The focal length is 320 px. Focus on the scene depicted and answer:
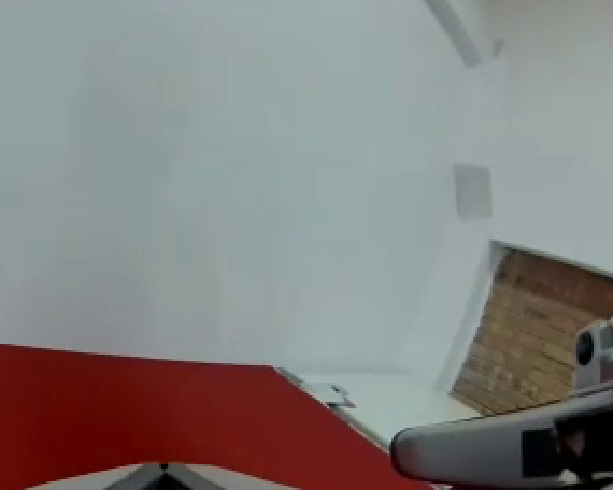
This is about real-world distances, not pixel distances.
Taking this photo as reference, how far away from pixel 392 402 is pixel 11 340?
100.3 centimetres

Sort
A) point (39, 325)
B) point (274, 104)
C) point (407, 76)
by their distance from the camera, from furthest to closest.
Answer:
point (407, 76) > point (274, 104) > point (39, 325)

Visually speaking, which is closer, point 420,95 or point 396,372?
point 420,95

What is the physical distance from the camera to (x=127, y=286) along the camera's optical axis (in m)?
0.535

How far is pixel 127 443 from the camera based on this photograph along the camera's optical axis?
31.9 centimetres

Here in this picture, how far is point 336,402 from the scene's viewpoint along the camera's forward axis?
771 mm

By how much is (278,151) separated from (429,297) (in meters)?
0.996

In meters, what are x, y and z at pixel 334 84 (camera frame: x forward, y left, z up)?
(0.862, -0.090, 0.404)

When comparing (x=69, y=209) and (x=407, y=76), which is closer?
(x=69, y=209)

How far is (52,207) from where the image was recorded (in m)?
0.421

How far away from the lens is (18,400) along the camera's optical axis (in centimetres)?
27.2

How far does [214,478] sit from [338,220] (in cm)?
87.0

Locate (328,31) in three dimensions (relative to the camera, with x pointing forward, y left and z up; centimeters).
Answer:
(82.8, -9.0, 53.8)

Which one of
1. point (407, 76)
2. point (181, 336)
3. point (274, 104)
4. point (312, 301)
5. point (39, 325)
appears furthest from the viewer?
point (407, 76)

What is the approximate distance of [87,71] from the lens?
440 millimetres

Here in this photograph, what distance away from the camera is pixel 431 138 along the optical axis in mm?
1259

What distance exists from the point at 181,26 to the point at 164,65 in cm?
9.1

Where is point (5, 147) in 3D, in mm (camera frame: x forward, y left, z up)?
(356, 434, 182)

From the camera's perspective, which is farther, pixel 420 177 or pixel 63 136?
pixel 420 177

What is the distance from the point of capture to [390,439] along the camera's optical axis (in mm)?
683

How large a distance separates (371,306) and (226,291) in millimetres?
580

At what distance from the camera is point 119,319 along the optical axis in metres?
0.528

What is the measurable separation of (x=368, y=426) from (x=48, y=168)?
0.835m
